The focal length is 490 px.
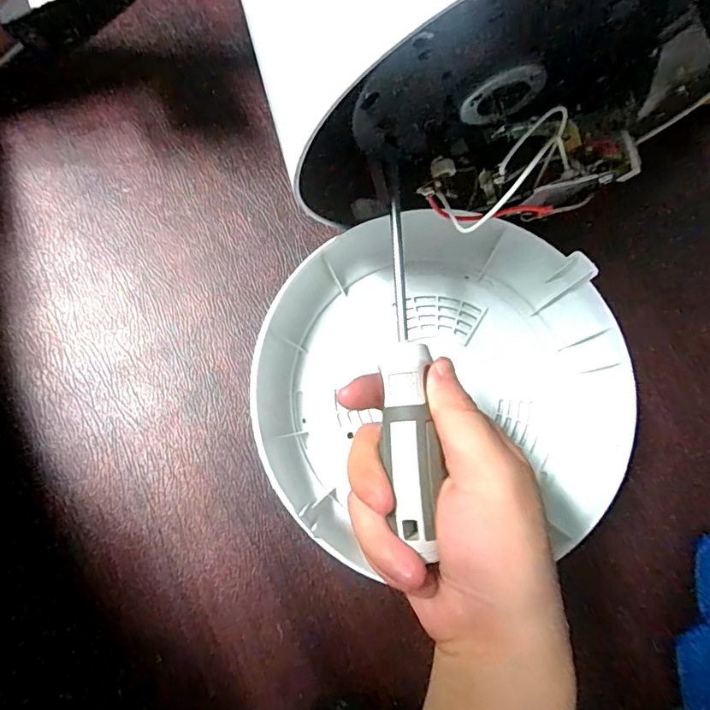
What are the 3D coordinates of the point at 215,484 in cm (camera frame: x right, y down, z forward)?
(-8.1, 7.5, 28.5)

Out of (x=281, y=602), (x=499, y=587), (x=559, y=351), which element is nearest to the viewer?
(x=499, y=587)

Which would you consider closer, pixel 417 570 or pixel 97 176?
pixel 417 570

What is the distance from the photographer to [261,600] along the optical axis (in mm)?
272

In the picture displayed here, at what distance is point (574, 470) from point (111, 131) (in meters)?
0.36

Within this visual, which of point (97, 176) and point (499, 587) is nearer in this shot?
point (499, 587)

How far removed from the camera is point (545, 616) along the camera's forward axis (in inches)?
6.72

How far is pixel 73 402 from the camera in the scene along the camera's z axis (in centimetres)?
29.0

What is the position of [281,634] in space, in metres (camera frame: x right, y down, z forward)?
(-0.040, 0.154, 0.272)

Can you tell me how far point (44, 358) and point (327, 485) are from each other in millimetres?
184

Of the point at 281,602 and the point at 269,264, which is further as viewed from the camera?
the point at 269,264

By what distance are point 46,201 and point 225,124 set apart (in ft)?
0.41

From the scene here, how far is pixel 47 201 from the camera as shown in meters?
0.32

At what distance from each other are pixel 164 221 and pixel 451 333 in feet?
0.64

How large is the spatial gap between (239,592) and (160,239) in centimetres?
21.8

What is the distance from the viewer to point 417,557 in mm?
190

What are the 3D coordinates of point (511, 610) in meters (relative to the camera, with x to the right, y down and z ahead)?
(0.054, 0.089, 0.172)

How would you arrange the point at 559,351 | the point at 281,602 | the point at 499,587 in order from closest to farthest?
the point at 499,587
the point at 281,602
the point at 559,351

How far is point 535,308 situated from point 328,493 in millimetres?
171

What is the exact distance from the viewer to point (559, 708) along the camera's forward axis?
0.18 metres

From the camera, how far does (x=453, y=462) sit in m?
0.18

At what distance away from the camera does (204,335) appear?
0.994 feet

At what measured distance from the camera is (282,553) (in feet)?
0.92
